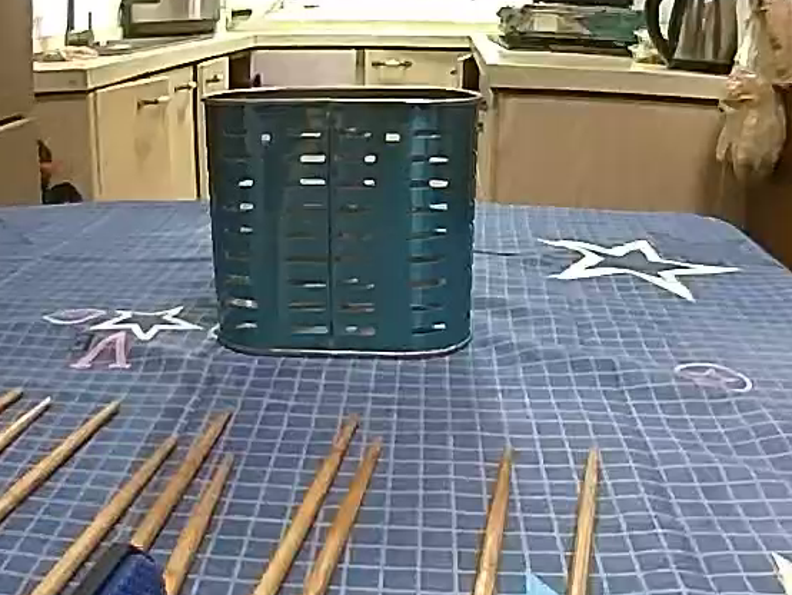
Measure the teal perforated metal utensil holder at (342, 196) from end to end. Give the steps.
Actual size: about 14.1 cm
Edges: (342, 90), (342, 352)
Apparent size = 352 - 90 = 262 px
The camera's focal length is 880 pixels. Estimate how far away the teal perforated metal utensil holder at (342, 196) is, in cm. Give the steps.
Depth = focal length * actual size / apparent size = 880 * 14.1 / 262 = 47.4 cm
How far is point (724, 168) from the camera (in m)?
1.701
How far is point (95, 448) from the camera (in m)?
0.360
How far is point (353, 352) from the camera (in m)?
0.478
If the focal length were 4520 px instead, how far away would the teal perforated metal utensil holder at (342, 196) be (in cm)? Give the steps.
Depth = focal length * actual size / apparent size = 4520 * 14.1 / 262 = 243.3 cm
